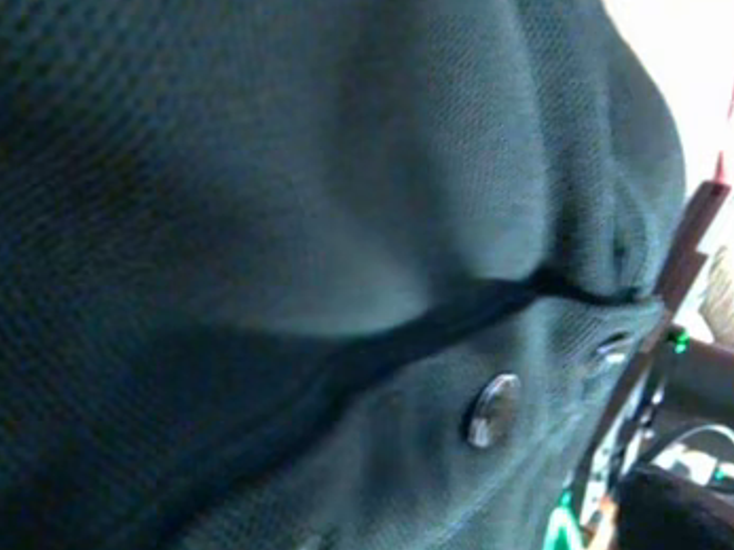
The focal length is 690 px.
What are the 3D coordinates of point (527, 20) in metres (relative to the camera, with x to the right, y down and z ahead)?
(0.021, -0.034, 0.093)

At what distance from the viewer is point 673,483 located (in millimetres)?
92

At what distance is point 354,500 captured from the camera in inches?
3.33

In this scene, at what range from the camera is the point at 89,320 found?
59 mm

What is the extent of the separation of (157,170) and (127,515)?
33 millimetres

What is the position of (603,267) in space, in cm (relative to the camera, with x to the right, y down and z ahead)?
(4.0, -0.1, 12.1)

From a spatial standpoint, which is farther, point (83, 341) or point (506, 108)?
point (506, 108)

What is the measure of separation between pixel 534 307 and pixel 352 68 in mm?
53

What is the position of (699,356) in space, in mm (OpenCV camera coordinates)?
(185, 46, 406)

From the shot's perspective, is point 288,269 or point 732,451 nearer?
point 288,269

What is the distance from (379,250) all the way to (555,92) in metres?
0.038

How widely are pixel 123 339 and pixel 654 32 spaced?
0.995 ft

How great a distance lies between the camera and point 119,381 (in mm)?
63

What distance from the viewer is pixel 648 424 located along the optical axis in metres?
0.415

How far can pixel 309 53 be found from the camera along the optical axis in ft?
0.221

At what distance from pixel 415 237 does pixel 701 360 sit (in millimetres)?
368

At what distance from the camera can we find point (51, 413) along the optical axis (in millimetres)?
59

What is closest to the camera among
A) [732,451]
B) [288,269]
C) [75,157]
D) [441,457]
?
[75,157]

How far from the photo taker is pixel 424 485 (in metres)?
0.095

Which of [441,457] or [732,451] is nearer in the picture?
[441,457]

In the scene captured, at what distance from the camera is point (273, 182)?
6.8cm

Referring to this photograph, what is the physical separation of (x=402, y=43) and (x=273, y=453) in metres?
0.047

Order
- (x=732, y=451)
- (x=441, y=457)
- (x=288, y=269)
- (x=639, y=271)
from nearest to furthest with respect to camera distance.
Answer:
(x=288, y=269), (x=441, y=457), (x=639, y=271), (x=732, y=451)
